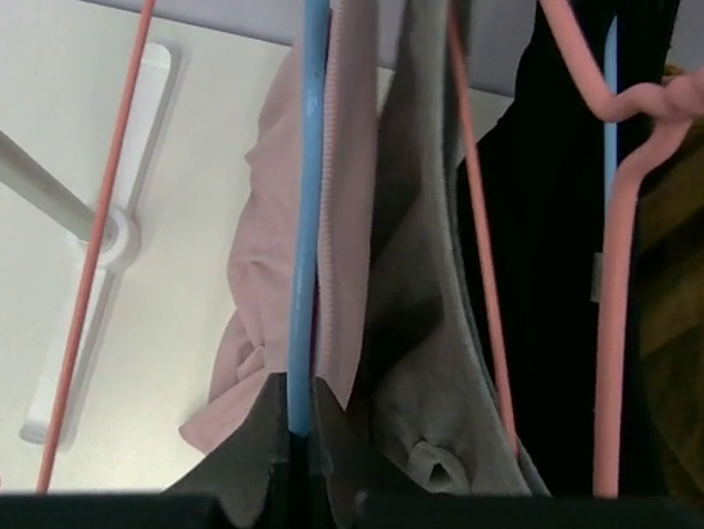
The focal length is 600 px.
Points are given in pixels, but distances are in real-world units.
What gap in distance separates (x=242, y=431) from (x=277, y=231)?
0.399 m

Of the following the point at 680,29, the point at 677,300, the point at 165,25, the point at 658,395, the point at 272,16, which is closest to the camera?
the point at 677,300

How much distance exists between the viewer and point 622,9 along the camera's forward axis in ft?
0.696

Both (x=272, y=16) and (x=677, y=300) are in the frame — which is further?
(x=272, y=16)

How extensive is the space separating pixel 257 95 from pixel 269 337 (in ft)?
0.753

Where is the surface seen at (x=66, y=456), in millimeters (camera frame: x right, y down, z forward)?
(-239, 160, 470)

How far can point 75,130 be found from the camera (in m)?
0.543

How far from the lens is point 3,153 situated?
1.061 ft

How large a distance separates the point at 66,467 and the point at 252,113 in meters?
0.348

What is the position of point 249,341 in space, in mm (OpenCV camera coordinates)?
(-86, 65, 494)

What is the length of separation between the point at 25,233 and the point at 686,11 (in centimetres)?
53.8

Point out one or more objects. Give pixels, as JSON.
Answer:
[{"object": "blue hanger", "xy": [310, 167]}]

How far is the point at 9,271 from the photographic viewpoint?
508 mm

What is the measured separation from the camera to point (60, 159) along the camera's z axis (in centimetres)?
53.5

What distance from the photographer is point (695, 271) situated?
28.9 centimetres

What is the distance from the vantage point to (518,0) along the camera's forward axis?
44.3 centimetres

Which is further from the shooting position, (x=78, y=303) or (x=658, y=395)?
(x=78, y=303)

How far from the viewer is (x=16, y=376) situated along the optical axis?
0.485 metres
